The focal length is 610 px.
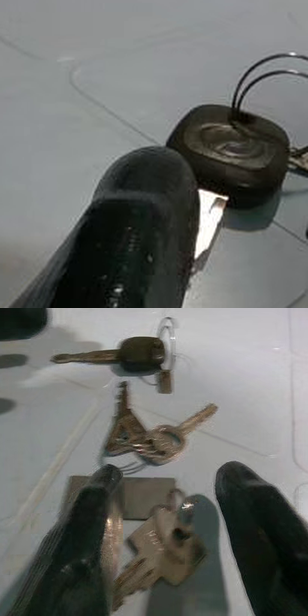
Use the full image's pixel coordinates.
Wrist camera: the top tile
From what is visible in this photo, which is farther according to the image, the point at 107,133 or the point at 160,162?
the point at 107,133

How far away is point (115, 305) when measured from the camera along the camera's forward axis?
66mm

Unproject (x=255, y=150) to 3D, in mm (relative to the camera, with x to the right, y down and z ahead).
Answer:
(28, -1, 167)

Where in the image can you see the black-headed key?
(229, 142)

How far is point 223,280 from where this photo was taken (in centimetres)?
14.3

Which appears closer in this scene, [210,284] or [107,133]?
[210,284]

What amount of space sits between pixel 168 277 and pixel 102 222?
0.012m

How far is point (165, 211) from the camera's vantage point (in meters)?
0.081

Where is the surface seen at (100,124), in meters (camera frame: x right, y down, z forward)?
(-0.014, -0.009, 0.181)

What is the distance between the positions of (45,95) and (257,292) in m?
0.088

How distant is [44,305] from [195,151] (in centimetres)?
10.1

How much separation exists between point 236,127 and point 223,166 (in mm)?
17

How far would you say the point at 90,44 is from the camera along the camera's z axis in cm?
21.6

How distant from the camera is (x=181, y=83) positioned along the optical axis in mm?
206

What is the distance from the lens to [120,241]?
73mm

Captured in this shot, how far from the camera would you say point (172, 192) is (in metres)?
0.089

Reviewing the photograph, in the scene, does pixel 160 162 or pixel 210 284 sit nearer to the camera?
pixel 160 162

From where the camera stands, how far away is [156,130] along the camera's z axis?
0.183 m
